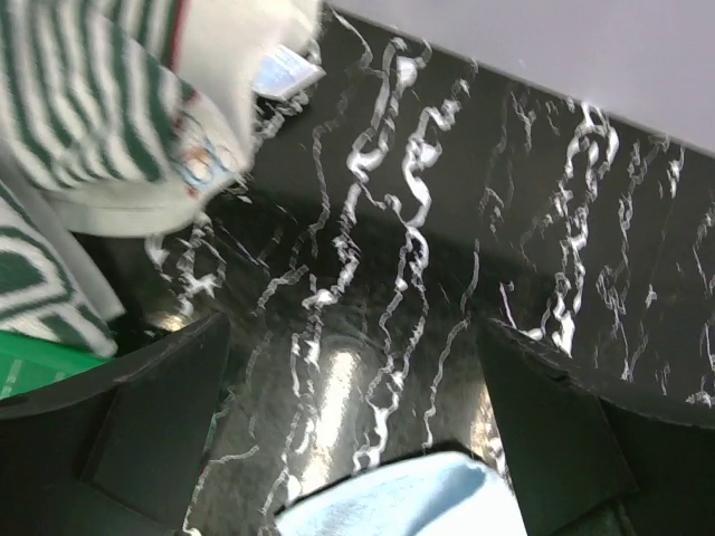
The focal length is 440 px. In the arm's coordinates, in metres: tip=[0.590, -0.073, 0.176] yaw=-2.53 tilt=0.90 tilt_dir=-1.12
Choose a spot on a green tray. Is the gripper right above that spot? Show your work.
Green tray: pixel (34, 363)
Spot straight below the gripper: (309, 302)
Gap right in the picture ≈ -0.143 m
Gap up in the picture ≈ -0.028 m
Picture right, in the arm's axes = (cos(yaw), sin(yaw)) = (cos(-2.53), sin(-2.53)) = (-0.819, -0.574)
Picture up, in the arm's axes = (-sin(yaw), cos(yaw)) = (0.574, -0.819)
Move = gap right × picture right + gap up × picture up = -0.143 × (-0.819, -0.574) + (-0.028) × (0.574, -0.819) = (0.101, 0.105) m
Target = tip + move = (0.590, -0.073) + (0.101, 0.105) = (0.691, 0.032) m
Length of the move = √(0.101² + 0.105²) = 0.146 m
Lined up (within 0.02 m)? 0.146 ≥ 0.02, so no
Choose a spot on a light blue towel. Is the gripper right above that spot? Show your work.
Light blue towel: pixel (440, 494)
Spot straight below the gripper: (309, 302)
Gap right in the picture ≈ 0.101 m
Gap up in the picture ≈ -0.144 m
Picture right, in the arm's axes = (cos(yaw), sin(yaw)) = (cos(-2.53), sin(-2.53)) = (-0.819, -0.574)
Picture up, in the arm's axes = (-sin(yaw), cos(yaw)) = (0.574, -0.819)
Move = gap right × picture right + gap up × picture up = 0.101 × (-0.819, -0.574) + (-0.144) × (0.574, -0.819) = (-0.165, 0.060) m
Target = tip + move = (0.590, -0.073) + (-0.165, 0.060) = (0.425, -0.013) m
Length of the move = √((-0.165)² + 0.060²) = 0.176 m
Lined up (within 0.02 m)? 0.176 ≥ 0.02, so no
